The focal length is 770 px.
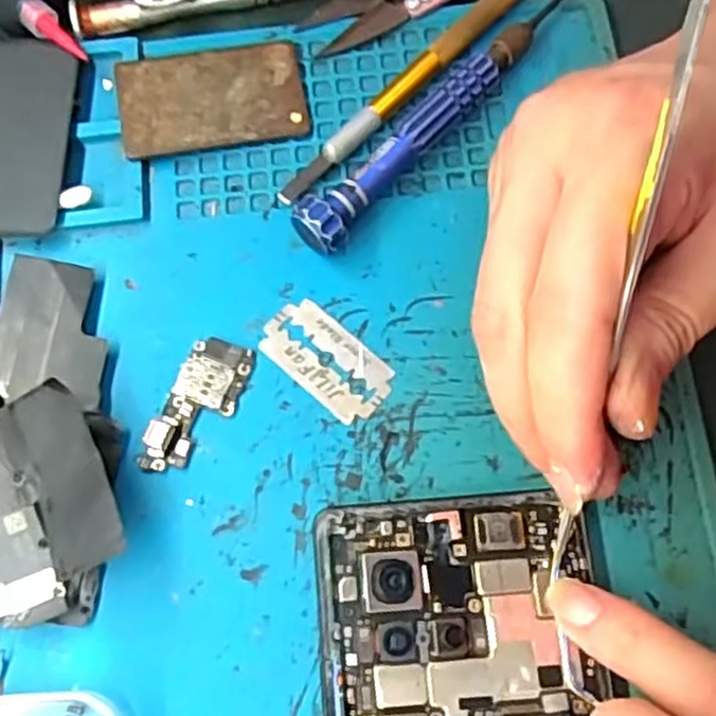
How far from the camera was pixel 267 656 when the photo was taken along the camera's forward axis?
0.206 metres

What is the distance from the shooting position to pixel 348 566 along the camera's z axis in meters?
0.208

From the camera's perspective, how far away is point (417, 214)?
24.7cm

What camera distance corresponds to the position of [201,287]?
241 millimetres

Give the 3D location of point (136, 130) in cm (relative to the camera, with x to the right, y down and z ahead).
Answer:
(-7.2, -7.4, 25.1)

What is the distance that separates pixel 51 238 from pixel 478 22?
6.16 inches

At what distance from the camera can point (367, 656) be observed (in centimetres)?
20.0

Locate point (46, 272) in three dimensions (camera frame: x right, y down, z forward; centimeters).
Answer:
(-9.6, -2.6, 23.5)

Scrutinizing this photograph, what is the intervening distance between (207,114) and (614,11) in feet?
0.478

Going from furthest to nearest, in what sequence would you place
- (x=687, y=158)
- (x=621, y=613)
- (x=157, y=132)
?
1. (x=157, y=132)
2. (x=621, y=613)
3. (x=687, y=158)

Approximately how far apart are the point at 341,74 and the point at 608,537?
172 millimetres

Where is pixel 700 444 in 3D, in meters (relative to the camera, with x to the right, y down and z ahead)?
(0.098, 0.025, 0.222)

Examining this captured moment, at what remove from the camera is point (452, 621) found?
20.1cm

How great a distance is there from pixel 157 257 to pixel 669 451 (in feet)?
0.544

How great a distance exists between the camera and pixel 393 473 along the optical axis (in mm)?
221

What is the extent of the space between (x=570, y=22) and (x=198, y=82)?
12.7cm

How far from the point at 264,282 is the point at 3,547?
108 mm

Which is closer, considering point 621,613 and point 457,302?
point 621,613

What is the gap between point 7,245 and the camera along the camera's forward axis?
24.4cm

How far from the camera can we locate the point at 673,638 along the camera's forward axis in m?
0.183

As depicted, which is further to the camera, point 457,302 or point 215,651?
point 457,302

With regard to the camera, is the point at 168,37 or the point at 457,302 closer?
the point at 457,302

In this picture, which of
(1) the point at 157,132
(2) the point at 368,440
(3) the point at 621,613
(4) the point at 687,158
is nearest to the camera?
(4) the point at 687,158
